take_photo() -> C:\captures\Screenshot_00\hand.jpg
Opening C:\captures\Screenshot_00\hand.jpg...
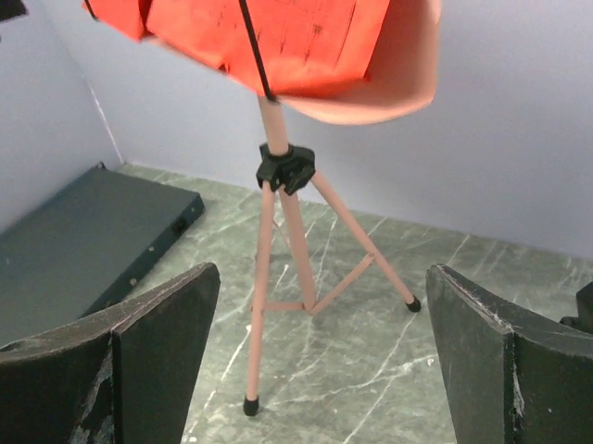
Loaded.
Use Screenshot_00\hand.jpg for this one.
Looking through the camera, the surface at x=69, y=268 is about 69.3 centimetres away.
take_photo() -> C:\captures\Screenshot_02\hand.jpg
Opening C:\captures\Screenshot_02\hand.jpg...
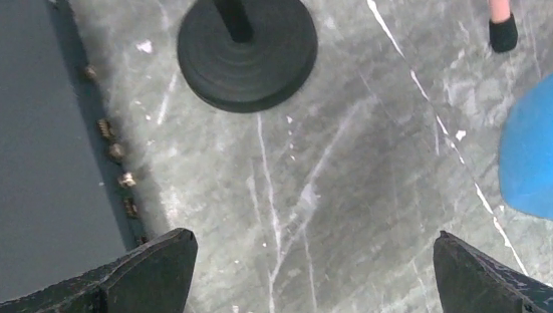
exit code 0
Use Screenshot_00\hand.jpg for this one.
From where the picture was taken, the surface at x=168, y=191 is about 80.7 centimetres away.
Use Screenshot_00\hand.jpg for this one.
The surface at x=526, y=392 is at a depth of 6.7 centimetres.
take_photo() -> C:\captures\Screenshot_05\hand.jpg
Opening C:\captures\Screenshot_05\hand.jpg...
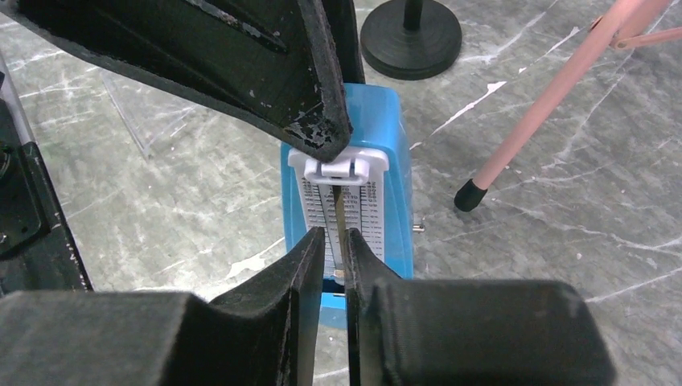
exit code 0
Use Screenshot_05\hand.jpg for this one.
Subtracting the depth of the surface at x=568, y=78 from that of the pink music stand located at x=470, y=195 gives 6.2 centimetres.
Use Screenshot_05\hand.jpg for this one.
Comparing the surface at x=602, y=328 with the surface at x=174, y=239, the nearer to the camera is the surface at x=602, y=328.
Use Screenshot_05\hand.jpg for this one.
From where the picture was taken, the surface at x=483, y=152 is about 32.5 centimetres away.
